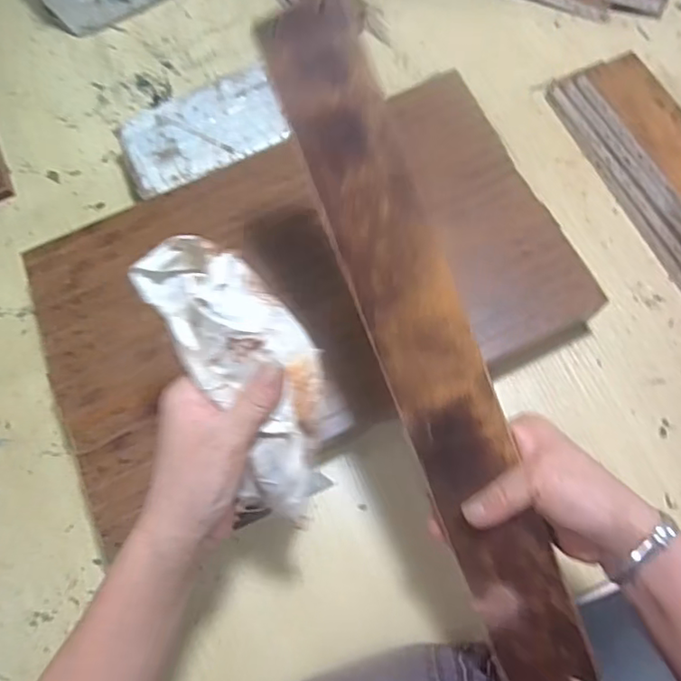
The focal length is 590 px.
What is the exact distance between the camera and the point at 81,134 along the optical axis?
2.161 ft

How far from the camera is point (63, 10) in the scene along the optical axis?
66.7 cm

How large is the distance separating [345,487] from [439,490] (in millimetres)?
165

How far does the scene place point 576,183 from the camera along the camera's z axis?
62.9 centimetres

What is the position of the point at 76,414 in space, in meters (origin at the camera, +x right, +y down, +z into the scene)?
(-0.224, 0.062, 0.495)

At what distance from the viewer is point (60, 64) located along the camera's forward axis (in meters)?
0.687

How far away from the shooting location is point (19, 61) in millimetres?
687

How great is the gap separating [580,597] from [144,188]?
54.2cm

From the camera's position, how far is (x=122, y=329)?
0.521m

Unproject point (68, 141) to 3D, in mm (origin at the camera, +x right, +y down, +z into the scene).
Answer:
(-307, -225, 655)

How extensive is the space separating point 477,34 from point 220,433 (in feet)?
1.947

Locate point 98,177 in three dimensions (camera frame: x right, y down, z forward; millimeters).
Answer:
(-268, -181, 646)

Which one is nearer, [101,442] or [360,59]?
[360,59]

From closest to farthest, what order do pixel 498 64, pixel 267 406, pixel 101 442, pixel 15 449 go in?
pixel 267 406 → pixel 101 442 → pixel 15 449 → pixel 498 64

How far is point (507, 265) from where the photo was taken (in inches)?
21.09

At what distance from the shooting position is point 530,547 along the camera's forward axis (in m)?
0.383

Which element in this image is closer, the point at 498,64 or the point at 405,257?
the point at 405,257

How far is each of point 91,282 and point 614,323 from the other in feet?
1.622

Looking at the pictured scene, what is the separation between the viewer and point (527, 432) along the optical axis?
1.249 feet

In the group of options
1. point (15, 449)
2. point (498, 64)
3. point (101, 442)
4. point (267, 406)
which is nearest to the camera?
point (267, 406)

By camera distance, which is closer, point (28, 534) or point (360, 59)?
point (360, 59)

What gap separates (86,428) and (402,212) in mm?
320

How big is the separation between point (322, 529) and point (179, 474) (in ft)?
0.720
